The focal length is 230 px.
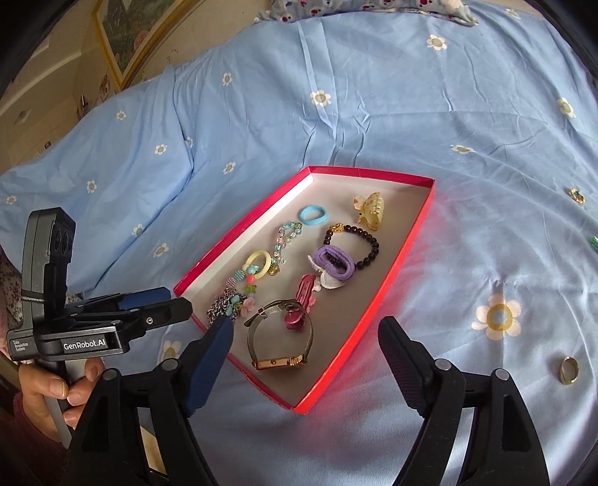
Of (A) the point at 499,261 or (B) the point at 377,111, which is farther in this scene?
(B) the point at 377,111

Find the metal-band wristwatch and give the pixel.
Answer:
[278, 343]

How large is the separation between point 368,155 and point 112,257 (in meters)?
0.732

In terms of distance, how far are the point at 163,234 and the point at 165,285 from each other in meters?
0.254

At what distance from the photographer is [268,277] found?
253 mm

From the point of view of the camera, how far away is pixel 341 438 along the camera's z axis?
11.2 cm

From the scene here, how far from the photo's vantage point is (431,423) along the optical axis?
0.142 feet

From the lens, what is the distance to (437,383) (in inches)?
2.38

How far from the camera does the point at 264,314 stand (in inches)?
7.58

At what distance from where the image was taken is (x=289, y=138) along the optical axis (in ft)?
1.668

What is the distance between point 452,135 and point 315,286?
1.267 feet

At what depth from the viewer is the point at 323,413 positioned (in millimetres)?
131

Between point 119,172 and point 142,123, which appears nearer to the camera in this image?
point 119,172

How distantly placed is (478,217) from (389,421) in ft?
0.744

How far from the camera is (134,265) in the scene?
0.455 metres

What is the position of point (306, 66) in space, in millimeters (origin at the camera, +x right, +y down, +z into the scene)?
(7, -459, 415)

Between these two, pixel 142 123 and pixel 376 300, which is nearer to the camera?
pixel 376 300

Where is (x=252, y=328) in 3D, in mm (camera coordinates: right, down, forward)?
(-43, 61, 187)

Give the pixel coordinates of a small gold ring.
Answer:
(569, 369)
